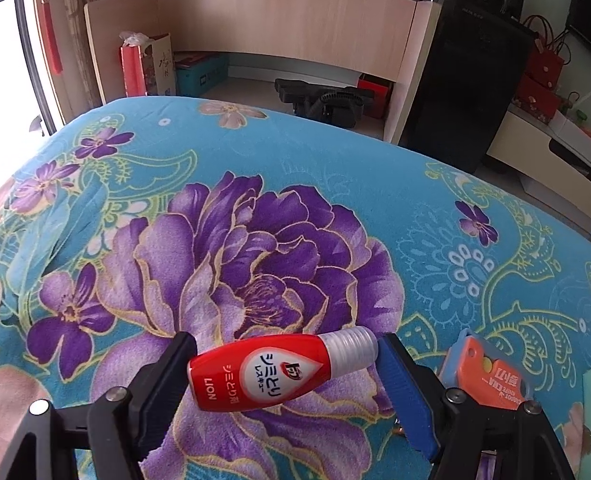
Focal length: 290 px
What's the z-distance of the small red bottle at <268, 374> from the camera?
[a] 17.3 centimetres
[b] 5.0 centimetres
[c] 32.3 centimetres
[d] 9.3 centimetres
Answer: d
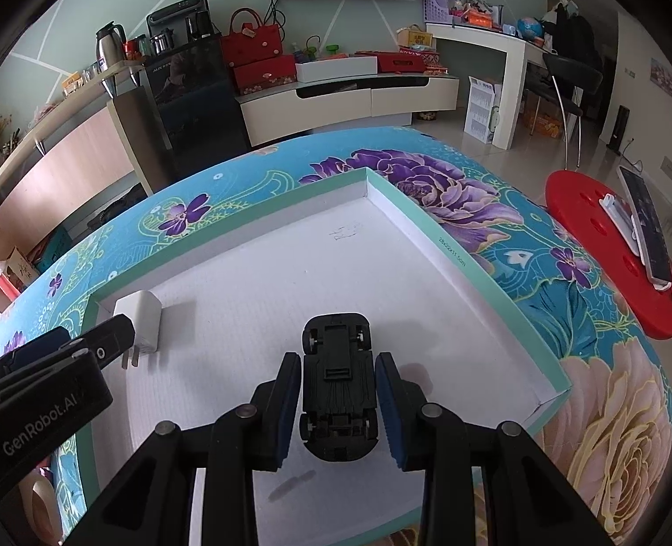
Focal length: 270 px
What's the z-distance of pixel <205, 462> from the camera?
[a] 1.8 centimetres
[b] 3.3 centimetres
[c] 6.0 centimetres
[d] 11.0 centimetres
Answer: c
